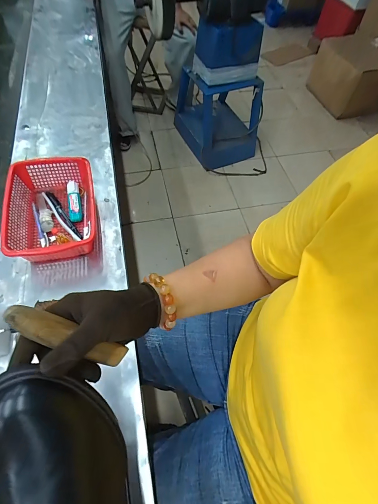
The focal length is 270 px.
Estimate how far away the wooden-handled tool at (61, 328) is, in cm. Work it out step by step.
Edge pixels: (6, 310), (120, 362)
Real size across the view: about 11.7 cm
Size in pixels = sqrt((120 - 6)^2 + (362 - 310)^2) = 125 px
Distance from the camera = focal length * real size / size in pixels = 270 * 11.7 / 125 = 25.3 cm
